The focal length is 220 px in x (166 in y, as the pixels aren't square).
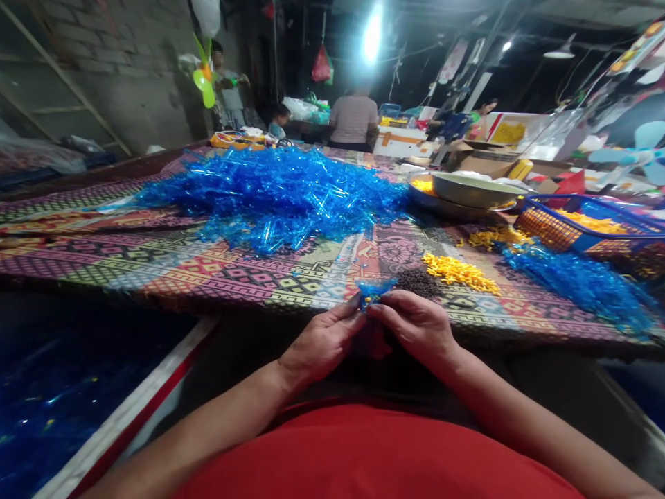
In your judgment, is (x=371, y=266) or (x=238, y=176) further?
(x=238, y=176)

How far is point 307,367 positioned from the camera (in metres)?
0.23

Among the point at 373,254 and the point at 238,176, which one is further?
the point at 238,176

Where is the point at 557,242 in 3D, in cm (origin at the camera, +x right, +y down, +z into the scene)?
(58.8, -2.5, 56.0)

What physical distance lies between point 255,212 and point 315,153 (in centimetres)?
29.2

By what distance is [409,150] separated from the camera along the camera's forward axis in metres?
2.15

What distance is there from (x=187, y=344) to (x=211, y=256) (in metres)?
0.21

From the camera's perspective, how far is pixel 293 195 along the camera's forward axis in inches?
21.75

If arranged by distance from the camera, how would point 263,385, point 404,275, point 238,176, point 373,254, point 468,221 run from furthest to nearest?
point 468,221, point 238,176, point 373,254, point 404,275, point 263,385

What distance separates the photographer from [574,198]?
647 millimetres

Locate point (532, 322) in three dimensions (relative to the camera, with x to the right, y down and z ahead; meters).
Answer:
(0.352, 0.170, 0.379)

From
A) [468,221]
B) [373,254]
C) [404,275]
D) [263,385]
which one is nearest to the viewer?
[263,385]

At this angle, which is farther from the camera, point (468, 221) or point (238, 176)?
point (468, 221)

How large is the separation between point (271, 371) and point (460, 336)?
1.069 ft

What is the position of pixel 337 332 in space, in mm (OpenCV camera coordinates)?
(5, 122, 243)

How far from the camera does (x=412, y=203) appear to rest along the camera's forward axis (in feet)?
2.35

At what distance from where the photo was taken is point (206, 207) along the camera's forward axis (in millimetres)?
553

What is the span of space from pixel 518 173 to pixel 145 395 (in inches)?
62.01

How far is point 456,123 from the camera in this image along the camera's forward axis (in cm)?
95.5

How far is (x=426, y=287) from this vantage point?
0.41 m

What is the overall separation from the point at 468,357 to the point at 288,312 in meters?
0.24

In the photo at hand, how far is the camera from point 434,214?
2.338 feet

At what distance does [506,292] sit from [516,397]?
289 mm
